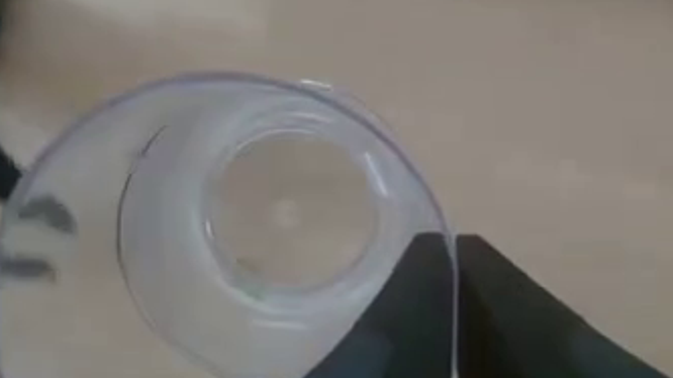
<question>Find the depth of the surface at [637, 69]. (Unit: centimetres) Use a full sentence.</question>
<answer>Looking through the camera, the surface at [637, 69] is about 32.5 cm away.</answer>
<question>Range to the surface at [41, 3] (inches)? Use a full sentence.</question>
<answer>Relative to the camera, the surface at [41, 3] sits at a depth of 19.4 in.</answer>
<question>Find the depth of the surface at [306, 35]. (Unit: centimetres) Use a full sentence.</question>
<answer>The distance from the camera to the surface at [306, 35] is 40.2 cm.</answer>
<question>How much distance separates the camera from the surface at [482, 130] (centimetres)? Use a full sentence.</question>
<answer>The distance from the camera to the surface at [482, 130] is 35.4 cm.</answer>
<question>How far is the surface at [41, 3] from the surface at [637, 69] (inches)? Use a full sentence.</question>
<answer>The straight-line distance between the surface at [41, 3] and the surface at [637, 69] is 16.3 in.</answer>
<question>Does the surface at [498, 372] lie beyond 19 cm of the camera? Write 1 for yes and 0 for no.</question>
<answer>0</answer>
